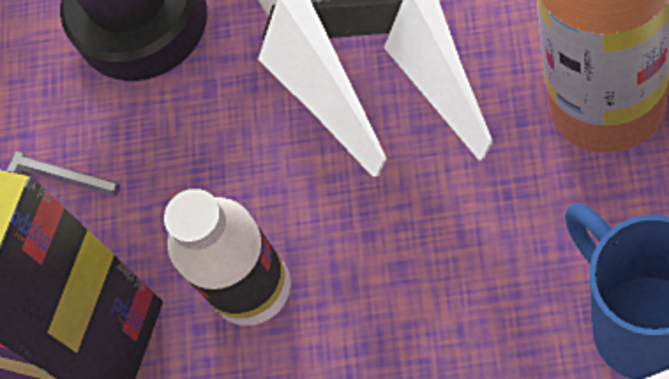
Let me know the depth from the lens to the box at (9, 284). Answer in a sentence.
The estimated depth of the box at (9, 284) from the camera is 63.8 cm.
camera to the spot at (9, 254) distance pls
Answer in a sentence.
From the viewpoint of this photo, the spot at (9, 254) is 63.3 cm away.
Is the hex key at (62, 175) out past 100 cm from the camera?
no
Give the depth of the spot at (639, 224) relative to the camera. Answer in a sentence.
The range from the camera to the spot at (639, 224) is 67.6 cm.
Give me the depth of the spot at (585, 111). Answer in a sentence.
The z-distance from the camera to the spot at (585, 111) is 75.0 cm.
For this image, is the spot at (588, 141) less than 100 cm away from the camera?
yes
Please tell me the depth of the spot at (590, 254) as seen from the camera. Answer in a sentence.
Relative to the camera, the spot at (590, 254) sits at a depth of 74.2 cm.
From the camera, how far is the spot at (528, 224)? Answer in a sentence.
The scene depth at the spot at (528, 224) is 78.8 cm.
